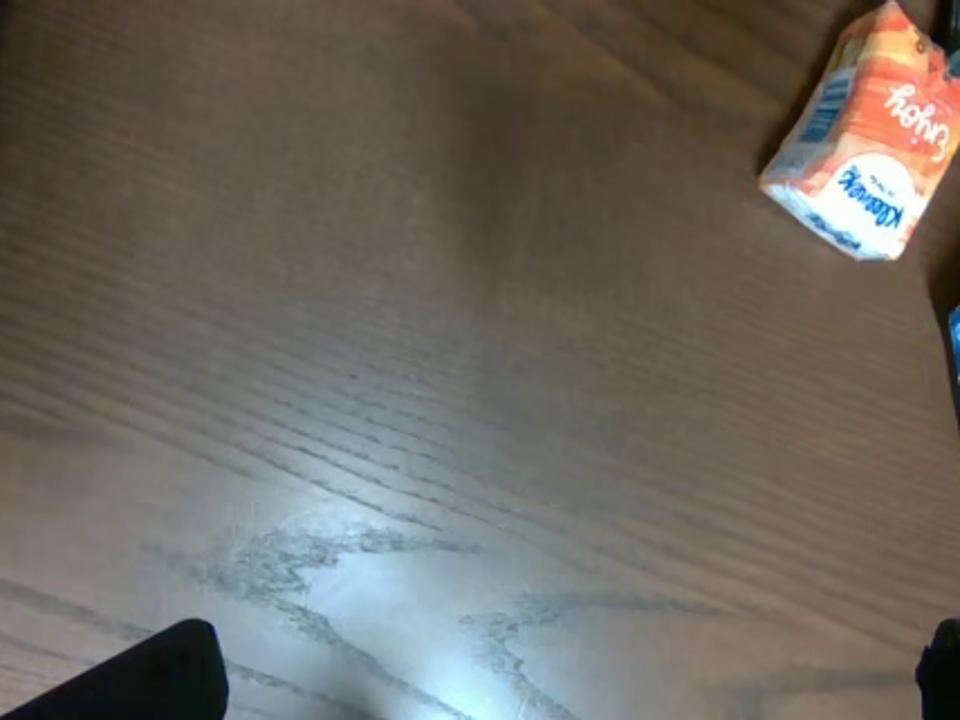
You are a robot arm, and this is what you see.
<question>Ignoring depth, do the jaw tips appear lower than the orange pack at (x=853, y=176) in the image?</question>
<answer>Yes</answer>
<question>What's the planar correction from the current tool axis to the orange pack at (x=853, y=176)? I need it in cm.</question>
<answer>Right by 9.8 centimeters; up by 3.4 centimeters</answer>
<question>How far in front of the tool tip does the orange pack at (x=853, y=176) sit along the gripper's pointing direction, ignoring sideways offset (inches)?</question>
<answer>7.3 inches</answer>
